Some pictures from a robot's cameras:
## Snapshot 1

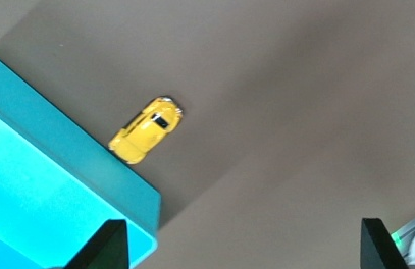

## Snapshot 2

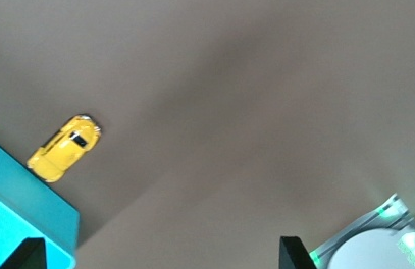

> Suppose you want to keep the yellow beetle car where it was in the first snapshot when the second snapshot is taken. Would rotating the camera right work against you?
Yes
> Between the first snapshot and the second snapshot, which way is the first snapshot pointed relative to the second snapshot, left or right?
Left
